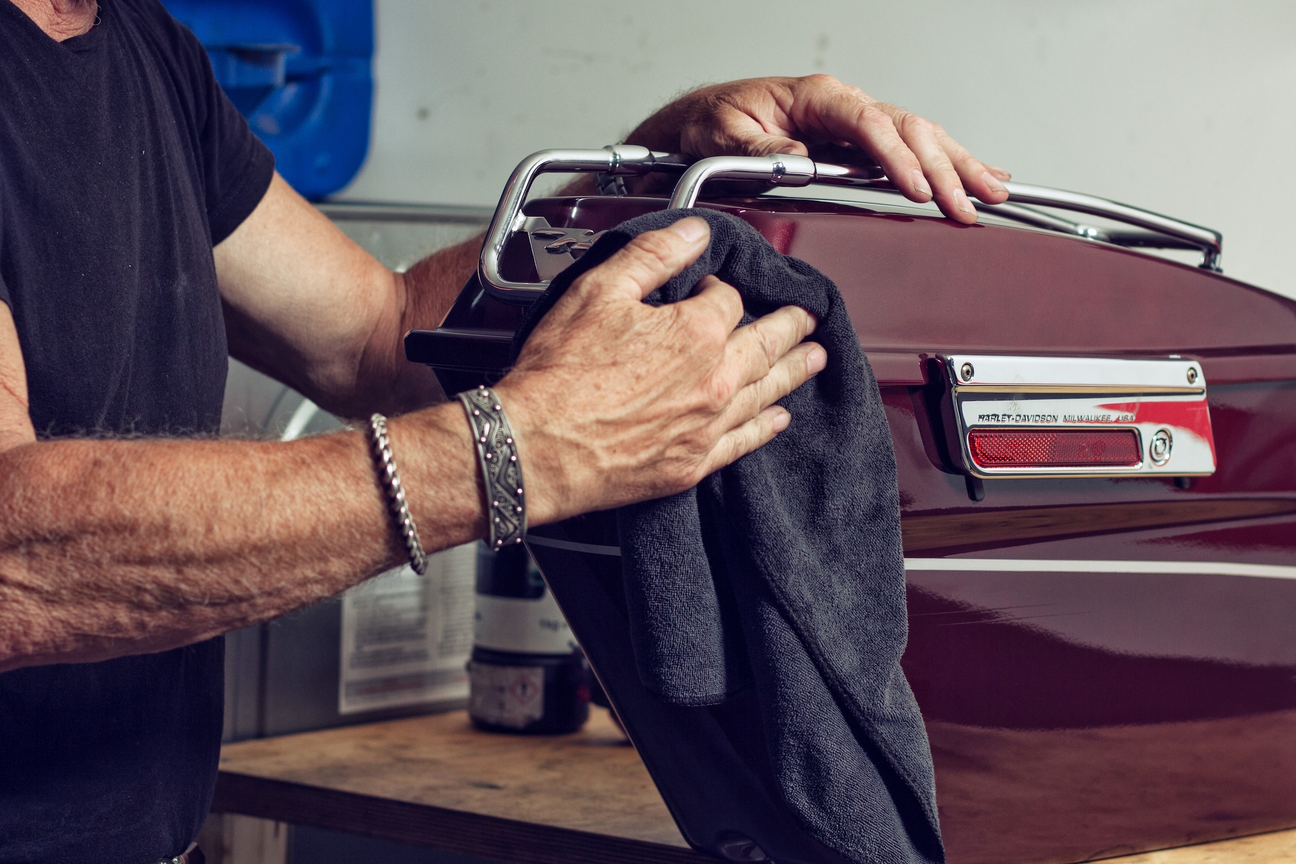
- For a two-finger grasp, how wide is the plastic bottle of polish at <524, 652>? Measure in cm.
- around 7.1 cm
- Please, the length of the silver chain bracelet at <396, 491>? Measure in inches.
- around 2.7 in
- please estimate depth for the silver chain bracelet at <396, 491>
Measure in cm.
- around 72.7 cm
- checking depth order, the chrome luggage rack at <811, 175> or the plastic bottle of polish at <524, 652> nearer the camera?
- the chrome luggage rack
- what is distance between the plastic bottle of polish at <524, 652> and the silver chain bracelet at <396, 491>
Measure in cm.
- around 42.6 cm
